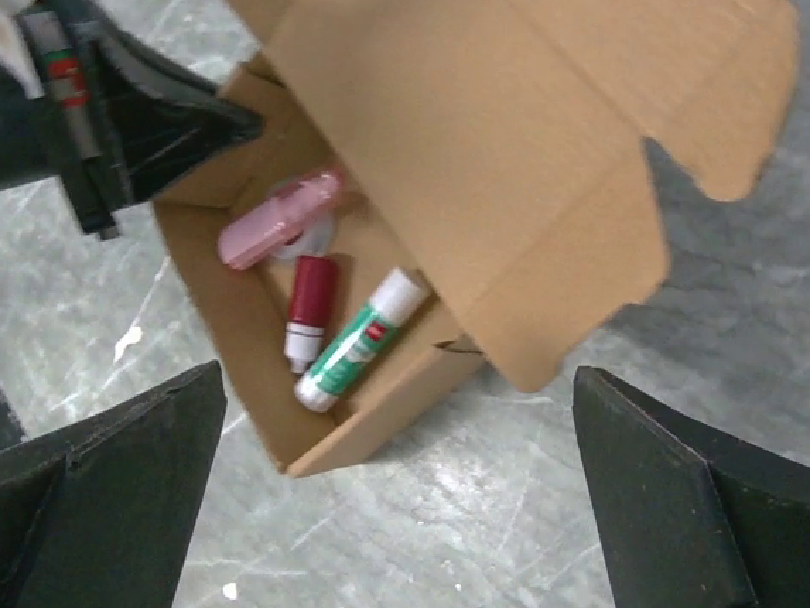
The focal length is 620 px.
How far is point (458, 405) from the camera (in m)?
0.278
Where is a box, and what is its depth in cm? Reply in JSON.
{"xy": [484, 81], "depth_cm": 22.2}
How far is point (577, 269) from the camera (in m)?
0.192
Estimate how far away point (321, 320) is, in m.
0.308
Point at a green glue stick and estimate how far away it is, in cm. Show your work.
Pixel: (400, 293)
Endpoints: (306, 406), (413, 280)
Size in the image = √((413 − 306)² + (406 − 280)²) = 165 px
True size ≈ 8.0 cm
Depth = focal length × true size ÷ size in the image = 620 × 8.0 ÷ 165 = 30.1 cm
